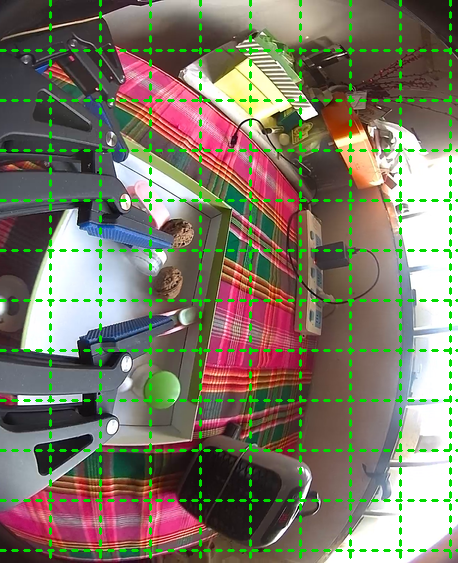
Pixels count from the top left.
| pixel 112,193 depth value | 3 inches |
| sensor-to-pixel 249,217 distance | 12 inches |
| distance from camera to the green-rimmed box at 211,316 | 8 inches |
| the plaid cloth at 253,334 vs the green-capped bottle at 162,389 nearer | the green-capped bottle |
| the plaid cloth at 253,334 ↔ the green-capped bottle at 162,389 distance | 6 inches |
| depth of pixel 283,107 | 14 inches |
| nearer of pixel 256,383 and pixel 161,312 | pixel 161,312 |
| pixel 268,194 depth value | 14 inches |
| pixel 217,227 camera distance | 9 inches |
